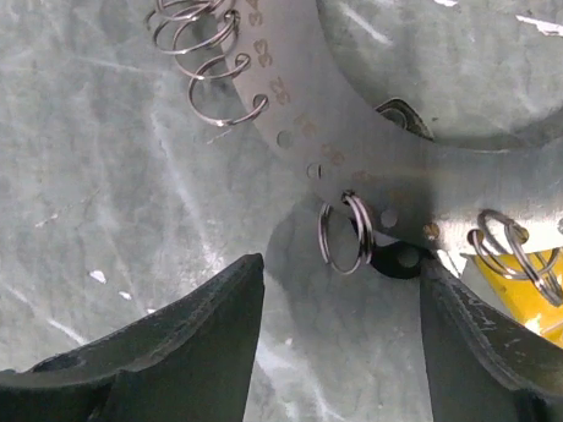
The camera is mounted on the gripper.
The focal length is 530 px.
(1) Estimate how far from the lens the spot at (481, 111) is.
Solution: 135 millimeters or so.
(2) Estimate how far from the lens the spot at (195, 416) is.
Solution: 94 millimeters or so.
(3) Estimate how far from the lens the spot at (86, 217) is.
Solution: 172 millimeters or so.
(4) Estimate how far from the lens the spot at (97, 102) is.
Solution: 163 millimeters or so.
